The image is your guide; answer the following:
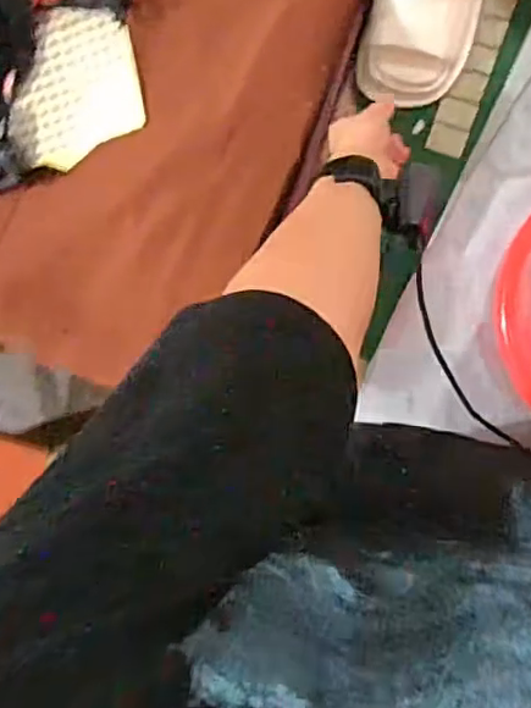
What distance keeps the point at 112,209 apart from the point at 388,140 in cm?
28.7

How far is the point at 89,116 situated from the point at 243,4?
198mm

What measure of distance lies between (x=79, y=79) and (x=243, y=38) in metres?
0.180

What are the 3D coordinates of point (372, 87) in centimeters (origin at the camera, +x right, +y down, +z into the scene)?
(11.3, -28.3, 71.0)

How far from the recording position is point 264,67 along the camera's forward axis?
677mm

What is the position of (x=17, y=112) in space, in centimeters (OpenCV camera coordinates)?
(-25.8, -25.4, 72.7)

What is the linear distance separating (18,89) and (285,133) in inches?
11.23

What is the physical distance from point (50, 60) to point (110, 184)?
5.84 inches

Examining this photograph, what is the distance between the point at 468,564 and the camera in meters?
0.287

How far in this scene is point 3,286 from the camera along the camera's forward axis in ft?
2.559

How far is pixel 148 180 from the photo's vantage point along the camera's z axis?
70.7 cm

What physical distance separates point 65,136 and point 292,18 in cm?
26.5

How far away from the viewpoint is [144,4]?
69.5 centimetres

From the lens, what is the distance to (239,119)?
2.252 ft

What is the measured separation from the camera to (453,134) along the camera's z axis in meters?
0.722

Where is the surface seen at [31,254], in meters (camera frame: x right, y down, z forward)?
(-0.246, -0.110, 0.760)

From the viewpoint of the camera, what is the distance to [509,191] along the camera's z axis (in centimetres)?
71.3

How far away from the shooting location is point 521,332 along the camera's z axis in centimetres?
67.6
